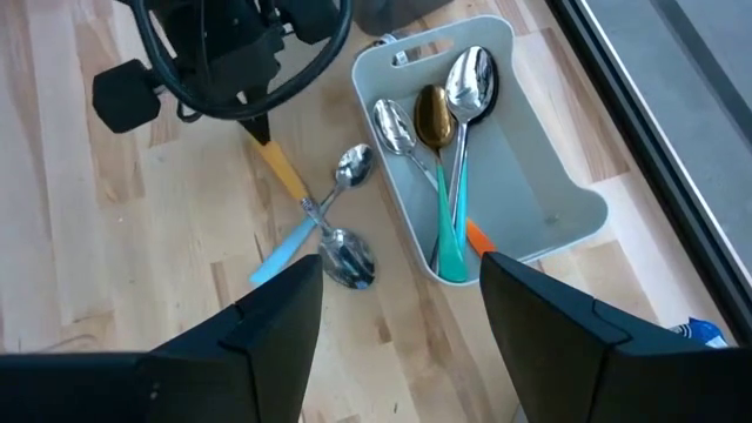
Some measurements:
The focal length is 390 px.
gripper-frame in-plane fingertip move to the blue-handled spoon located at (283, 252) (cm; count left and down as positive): [9.1, 9.9]
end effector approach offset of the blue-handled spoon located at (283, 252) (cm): 20.9
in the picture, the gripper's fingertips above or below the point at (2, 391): above
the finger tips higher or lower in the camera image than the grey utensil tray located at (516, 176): lower
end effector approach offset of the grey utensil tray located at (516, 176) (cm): 24.4
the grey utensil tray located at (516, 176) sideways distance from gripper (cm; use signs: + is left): -11.9
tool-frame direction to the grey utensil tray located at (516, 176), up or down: down
